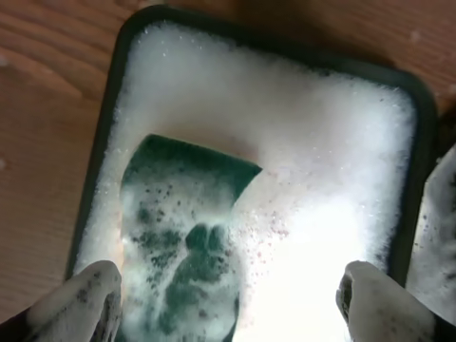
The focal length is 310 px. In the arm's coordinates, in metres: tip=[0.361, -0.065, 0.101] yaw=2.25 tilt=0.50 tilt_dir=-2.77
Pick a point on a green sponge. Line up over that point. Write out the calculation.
Green sponge: pixel (174, 237)
Spot straight below the gripper: (207, 235)
Offset right in the picture ≈ -0.018 m
Offset up in the picture ≈ 0.000 m
Picture right, in the arm's axes = (cos(yaw), sin(yaw)) = (cos(2.25), sin(2.25)) = (-0.628, 0.778)
Picture up, in the arm's axes = (-sin(yaw), cos(yaw)) = (-0.778, -0.628)
Move = offset right · picture right + offset up · picture up = -0.018 · (-0.628, 0.778) + 0.000 · (-0.778, -0.628) = (0.011, -0.014) m
New position = tip + move = (0.361, -0.065) + (0.011, -0.014) = (0.372, -0.079) m
Distance to move = √(0.011² + (-0.014)²) = 0.018 m
Lined up to begin with (within 0.02 m)? 0.018 < 0.02, so yes
